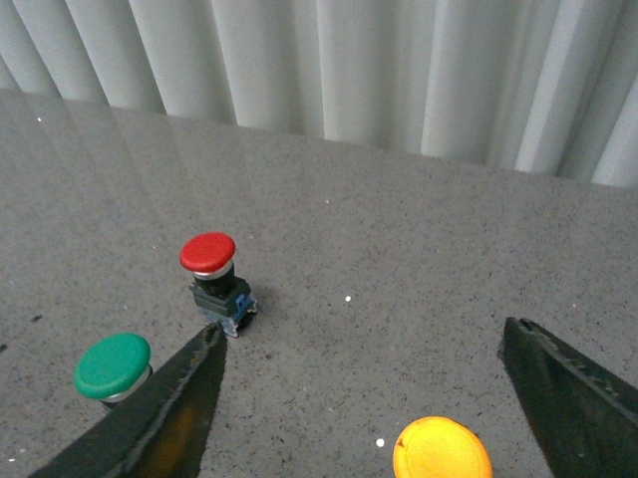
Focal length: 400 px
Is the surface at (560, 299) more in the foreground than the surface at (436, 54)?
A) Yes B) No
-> A
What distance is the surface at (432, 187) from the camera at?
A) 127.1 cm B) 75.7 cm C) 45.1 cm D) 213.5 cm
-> C
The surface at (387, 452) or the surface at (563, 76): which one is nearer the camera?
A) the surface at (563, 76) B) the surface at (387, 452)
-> B
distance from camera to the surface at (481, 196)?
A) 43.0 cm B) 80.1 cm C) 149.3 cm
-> A
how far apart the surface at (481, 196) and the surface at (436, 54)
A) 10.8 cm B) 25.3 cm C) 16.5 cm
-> C
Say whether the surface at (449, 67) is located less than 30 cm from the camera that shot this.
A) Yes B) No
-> B
